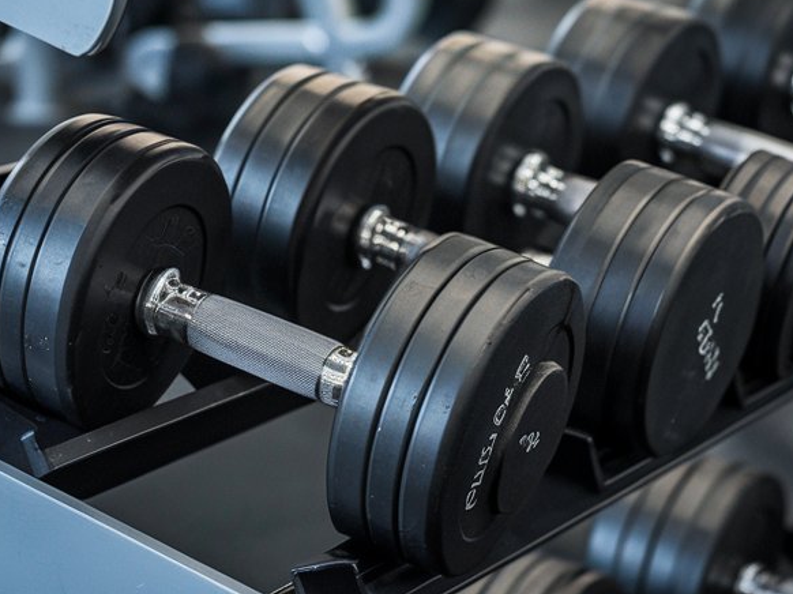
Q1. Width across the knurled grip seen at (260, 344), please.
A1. 0.1 feet.

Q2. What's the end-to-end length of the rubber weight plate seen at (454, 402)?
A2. 0.6 feet.

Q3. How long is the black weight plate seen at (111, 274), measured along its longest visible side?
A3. 0.5 feet.

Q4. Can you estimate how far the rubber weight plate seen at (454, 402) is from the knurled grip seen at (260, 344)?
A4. 0.5 feet.

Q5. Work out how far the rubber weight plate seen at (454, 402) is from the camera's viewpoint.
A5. 4.6 feet.

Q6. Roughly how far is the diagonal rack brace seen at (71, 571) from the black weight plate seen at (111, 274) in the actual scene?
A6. 0.5 feet.

